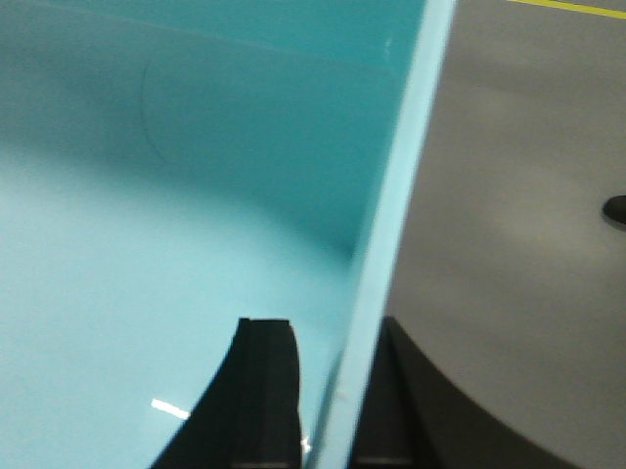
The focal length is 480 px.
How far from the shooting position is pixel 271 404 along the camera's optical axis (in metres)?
0.083

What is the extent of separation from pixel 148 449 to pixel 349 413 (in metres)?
0.150

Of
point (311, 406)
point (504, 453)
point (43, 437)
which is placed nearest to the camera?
point (504, 453)

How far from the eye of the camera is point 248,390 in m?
0.086

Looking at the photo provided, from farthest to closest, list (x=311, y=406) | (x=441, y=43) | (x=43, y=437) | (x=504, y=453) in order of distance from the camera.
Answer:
1. (x=311, y=406)
2. (x=43, y=437)
3. (x=441, y=43)
4. (x=504, y=453)

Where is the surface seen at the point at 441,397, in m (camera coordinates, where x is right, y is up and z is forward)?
(0.022, -0.030, 0.083)

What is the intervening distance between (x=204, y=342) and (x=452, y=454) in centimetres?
15.6

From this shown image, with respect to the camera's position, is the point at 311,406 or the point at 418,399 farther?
the point at 311,406

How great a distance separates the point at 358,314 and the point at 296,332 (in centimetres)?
13.0

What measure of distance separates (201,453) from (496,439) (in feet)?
0.145

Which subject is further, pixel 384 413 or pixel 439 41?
pixel 439 41

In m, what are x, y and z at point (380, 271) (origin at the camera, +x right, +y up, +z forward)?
(0.015, -0.012, 0.109)

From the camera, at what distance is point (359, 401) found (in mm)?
87

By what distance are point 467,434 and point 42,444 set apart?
7.19 inches

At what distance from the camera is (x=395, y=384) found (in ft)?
0.294

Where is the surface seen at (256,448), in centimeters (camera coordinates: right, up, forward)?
(-0.8, -3.4, 7.3)

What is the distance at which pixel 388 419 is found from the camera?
0.084 meters

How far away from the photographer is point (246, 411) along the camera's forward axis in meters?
0.081

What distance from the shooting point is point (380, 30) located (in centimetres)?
23.2

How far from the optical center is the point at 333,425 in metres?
0.083

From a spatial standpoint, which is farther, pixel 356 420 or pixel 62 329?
pixel 62 329

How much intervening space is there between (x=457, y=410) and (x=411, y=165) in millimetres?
57

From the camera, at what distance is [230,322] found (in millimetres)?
213
